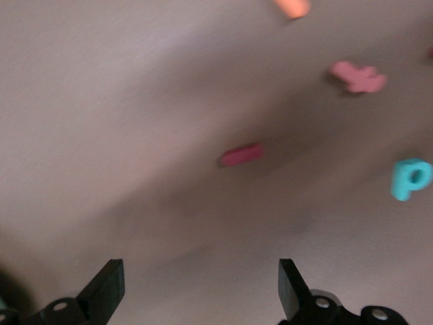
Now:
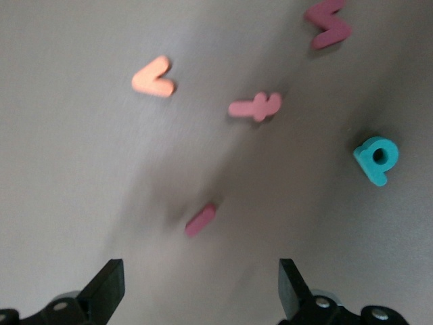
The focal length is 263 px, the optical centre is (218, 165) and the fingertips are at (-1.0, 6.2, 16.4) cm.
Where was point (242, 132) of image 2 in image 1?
[328, 94]
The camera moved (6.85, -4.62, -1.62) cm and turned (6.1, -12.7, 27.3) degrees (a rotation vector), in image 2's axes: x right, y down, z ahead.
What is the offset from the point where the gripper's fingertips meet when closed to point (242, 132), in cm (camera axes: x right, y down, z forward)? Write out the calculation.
In image 1: (328, 94)
Lens distortion: small
With the camera's turn undone = (328, 94) rotated by (-6.1, 12.7, -27.3) degrees = (353, 57)
Shift in x = 353 - 242 = 111 px
Pixels from centre = 353 - 218 = 135 px
Depth = (focal length × move right - pixels from centre × move ahead) / shift = (263 × 6.85 - 135 × (-1.62)) / 111 = (1801.55 - (-218.7)) / 111 = 2020.25 / 111 = 18.2 cm
Right of the camera = (x - centre x) × depth / focal length = (242 - 218) × 18.2 / 263 = 1.7 cm
Down from the camera = (y - centre y) × depth / focal length = (132 - 165) × 18.2 / 263 = -2.3 cm
Offset = (right, down, depth) - fingertips = (1.7, -2.3, 18.2) - (-1.0, 6.2, 16.4) = (2.7, -8.5, 1.8) cm
Is that point where the fingertips would close? no
